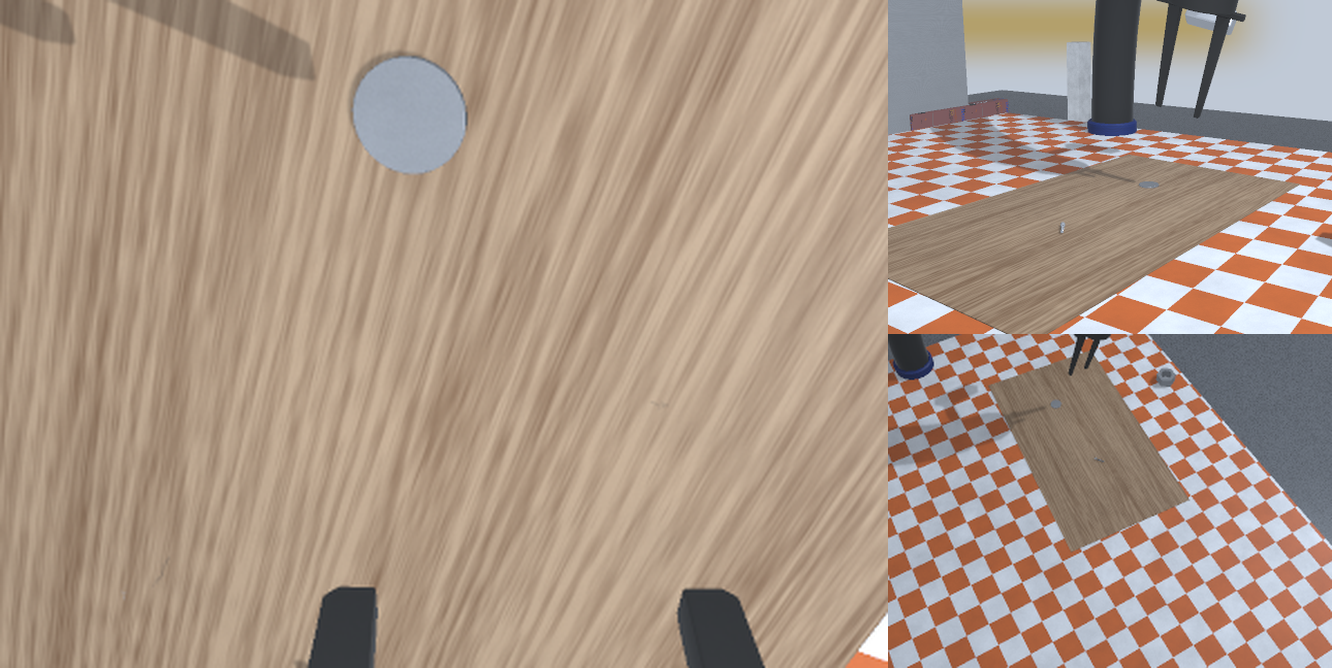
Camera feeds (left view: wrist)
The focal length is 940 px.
### Say whether the coin seen at (x=410, y=116) is located less than 8.2 centimeters from the camera that shot this. (Y/N)
N

### Distance of the spot at pixel (x=824, y=514) from the lens? [centimetres] A rough figure will do.
about 22 centimeters

### Compare the depth of the spot at pixel (x=573, y=517) and the spot at pixel (x=580, y=54); which is closer to the camera?
the spot at pixel (x=580, y=54)

### how far away is the spot at pixel (x=544, y=570) from the camera in this shot
[centimetres] A rough figure will do.
about 25 centimeters

